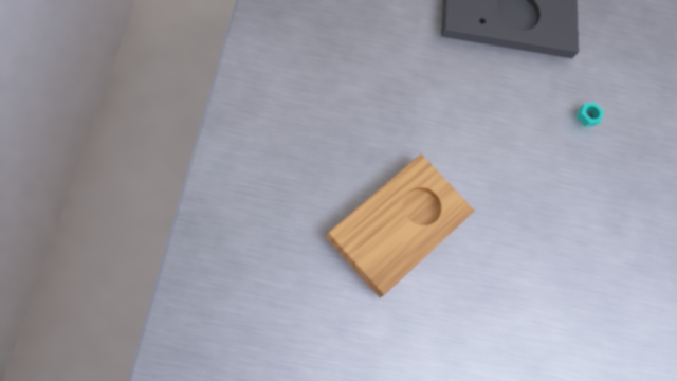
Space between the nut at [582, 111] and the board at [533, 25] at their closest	0.03 meters
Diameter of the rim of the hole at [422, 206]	0.02 meters
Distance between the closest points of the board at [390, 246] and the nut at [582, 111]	0.10 meters
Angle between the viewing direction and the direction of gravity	19°
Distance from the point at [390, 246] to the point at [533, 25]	0.18 meters
